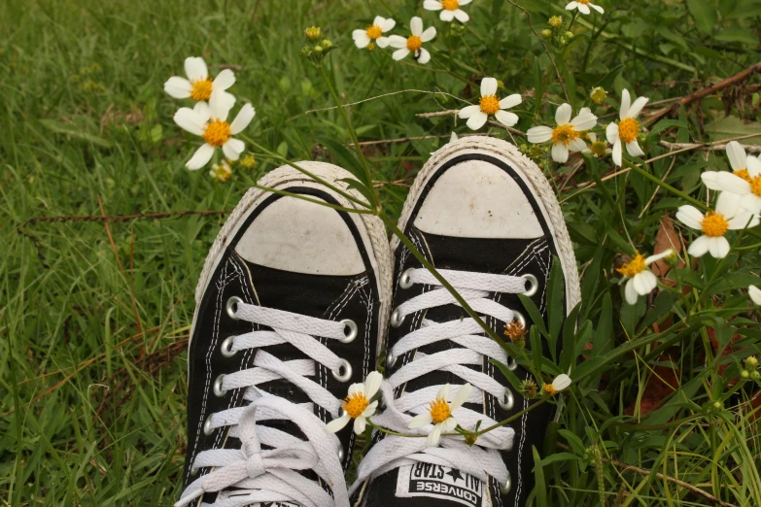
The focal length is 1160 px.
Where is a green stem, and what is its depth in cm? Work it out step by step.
Position in the image: (353, 136)
Endpoints: (321, 64), (379, 205)
Size in pixels = sqrt((379 - 321)^2 + (205 - 64)^2) = 152 px
True size ≈ 7.0 cm
Depth = focal length * true size / size in pixels = 1160 * 7.0 / 152 = 53.4 cm
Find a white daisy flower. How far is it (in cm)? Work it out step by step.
Position in the image: (214, 128)
Endpoints: (185, 164), (253, 110)
Size in pixels = sqrt((253 - 185)^2 + (164 - 110)^2) = 87 px
True size ≈ 3.9 cm
Depth = focal length * true size / size in pixels = 1160 * 3.9 / 87 = 52.0 cm
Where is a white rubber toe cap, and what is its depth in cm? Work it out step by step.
Position in the image: (477, 205)
Endpoints: (424, 198), (536, 214)
Size in pixels = sqrt((536 - 424)^2 + (214 - 198)^2) = 113 px
True size ≈ 6.9 cm
Depth = focal length * true size / size in pixels = 1160 * 6.9 / 113 = 70.8 cm
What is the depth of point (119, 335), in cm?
76.0
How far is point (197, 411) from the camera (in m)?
0.697
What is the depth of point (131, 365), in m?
0.735
